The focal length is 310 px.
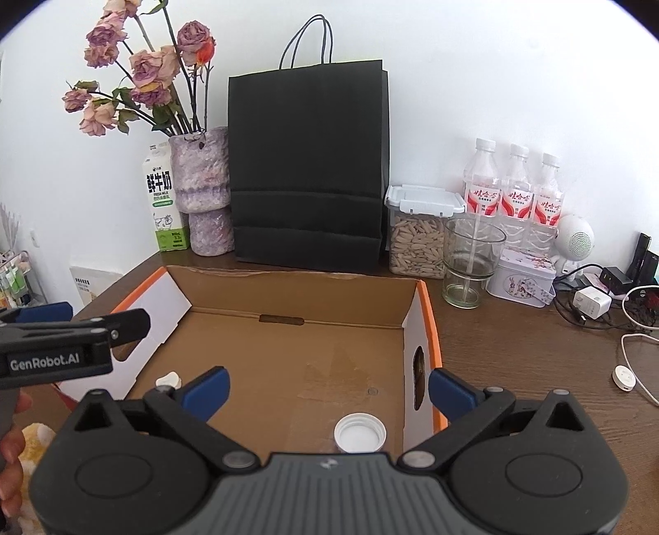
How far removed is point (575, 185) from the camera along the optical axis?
39.7 cm

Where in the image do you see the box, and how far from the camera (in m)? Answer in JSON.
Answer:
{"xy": [288, 296], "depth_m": 0.364}

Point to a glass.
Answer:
(470, 264)

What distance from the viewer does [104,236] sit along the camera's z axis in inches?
30.78

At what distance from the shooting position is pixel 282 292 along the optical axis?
1.188ft

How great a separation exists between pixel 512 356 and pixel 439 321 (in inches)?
4.22

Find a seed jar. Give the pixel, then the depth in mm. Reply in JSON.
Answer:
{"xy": [418, 231], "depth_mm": 432}

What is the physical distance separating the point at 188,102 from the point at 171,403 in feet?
1.880

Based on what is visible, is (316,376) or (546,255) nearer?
(316,376)

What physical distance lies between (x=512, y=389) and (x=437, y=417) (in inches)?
6.24

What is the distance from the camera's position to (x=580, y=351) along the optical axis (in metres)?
0.307

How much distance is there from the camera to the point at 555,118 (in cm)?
35.1

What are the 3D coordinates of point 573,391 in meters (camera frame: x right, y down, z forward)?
(0.278, 0.108, 0.257)

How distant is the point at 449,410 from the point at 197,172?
1.689 ft

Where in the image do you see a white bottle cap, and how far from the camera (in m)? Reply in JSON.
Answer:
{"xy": [359, 432], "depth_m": 0.236}

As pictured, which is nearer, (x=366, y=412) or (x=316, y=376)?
(x=366, y=412)

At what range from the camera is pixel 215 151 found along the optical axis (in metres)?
0.454

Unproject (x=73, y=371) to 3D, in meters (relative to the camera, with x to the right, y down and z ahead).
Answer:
(-0.120, 0.035, 0.101)

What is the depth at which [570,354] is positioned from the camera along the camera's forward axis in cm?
30.7

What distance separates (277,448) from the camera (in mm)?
238

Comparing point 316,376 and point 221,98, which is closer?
point 316,376
